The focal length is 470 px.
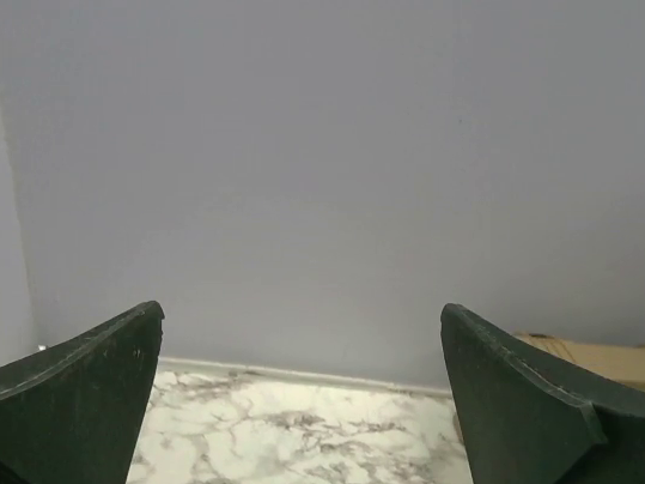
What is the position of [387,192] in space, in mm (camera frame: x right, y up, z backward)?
(93, 71, -678)

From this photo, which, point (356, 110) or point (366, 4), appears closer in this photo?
point (366, 4)

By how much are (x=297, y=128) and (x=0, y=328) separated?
495 mm

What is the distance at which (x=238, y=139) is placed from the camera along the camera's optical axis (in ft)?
2.04

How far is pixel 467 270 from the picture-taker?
0.76 metres

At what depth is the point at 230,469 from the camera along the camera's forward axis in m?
0.67

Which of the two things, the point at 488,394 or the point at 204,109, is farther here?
the point at 204,109

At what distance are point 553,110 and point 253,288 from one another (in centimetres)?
50.5

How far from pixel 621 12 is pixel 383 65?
294 mm

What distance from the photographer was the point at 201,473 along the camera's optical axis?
64.8cm

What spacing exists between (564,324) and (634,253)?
0.17m

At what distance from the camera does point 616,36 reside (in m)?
0.58

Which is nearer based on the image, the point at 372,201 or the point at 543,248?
the point at 372,201

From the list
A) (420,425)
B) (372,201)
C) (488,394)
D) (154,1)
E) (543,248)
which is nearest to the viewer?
(488,394)

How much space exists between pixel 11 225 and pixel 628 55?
84.8 centimetres

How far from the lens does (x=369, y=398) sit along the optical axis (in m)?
0.84

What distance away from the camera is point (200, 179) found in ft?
2.12

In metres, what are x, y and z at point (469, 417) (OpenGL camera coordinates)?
(0.039, -0.046, -0.122)

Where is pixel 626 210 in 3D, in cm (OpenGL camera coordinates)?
(47.2, 4.9, -72.3)

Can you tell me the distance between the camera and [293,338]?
81.4 cm

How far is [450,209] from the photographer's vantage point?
2.297 feet

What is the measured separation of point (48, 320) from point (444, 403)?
0.71 m

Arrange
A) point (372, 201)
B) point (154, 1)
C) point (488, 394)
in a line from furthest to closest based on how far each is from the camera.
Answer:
1. point (372, 201)
2. point (154, 1)
3. point (488, 394)
